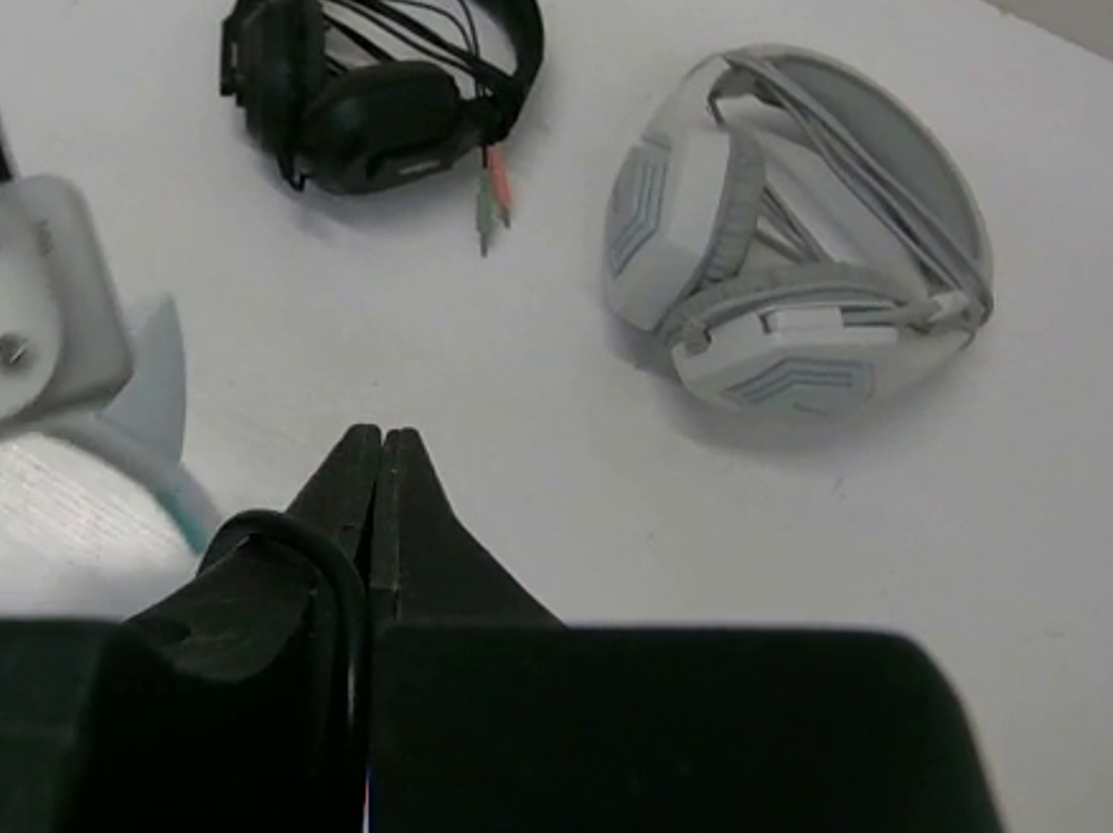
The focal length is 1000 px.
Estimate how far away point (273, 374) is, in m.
0.493
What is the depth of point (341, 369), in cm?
49.8
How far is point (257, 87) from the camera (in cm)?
48.3
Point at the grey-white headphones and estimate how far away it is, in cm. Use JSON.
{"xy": [796, 234], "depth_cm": 54.7}
